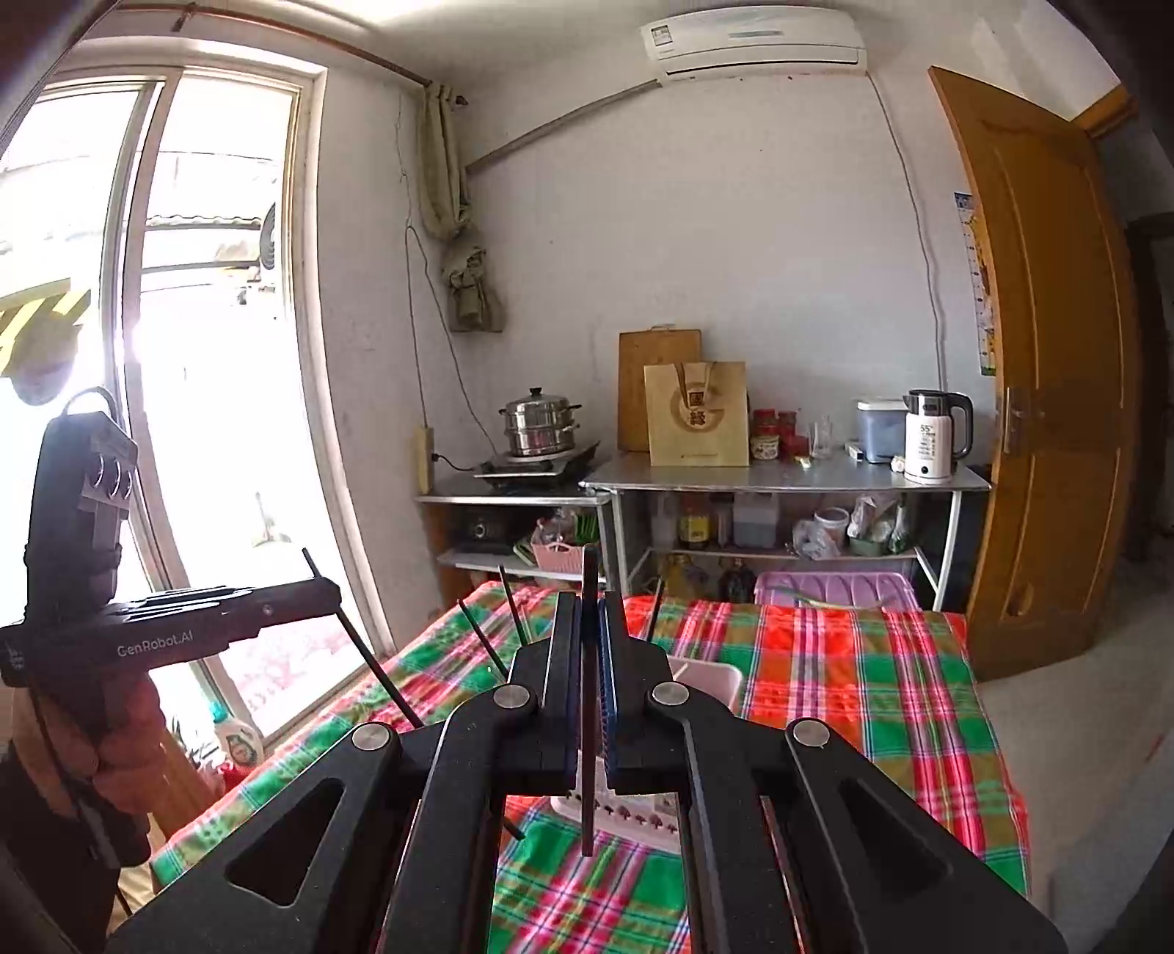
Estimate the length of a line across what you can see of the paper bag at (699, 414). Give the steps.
Real size ≈ 30.5 cm
Edges: (648, 417), (747, 413)
Size in pixels = sqrt((747 - 648)^2 + (417 - 413)^2) = 99 px
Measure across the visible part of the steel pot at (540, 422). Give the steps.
Real size ≈ 23.3 cm
Edges: (506, 426), (573, 415)
Size in pixels = sqrt((573 - 506)^2 + (426 - 415)^2) = 68 px
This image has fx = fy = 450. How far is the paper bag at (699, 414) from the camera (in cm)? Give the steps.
Distance = focal length * real size / size in pixels = 450 * 30.5 / 99 = 138.6 cm
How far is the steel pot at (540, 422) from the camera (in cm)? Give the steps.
Distance = focal length * real size / size in pixels = 450 * 23.3 / 68 = 154.2 cm
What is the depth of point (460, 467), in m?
1.753
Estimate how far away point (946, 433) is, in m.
0.874
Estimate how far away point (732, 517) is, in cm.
151.5
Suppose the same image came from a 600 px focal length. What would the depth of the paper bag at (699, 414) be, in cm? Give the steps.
Distance = focal length * real size / size in pixels = 600 * 30.5 / 99 = 184.8 cm
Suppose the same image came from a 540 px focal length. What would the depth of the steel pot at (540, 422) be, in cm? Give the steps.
Distance = focal length * real size / size in pixels = 540 * 23.3 / 68 = 185.0 cm
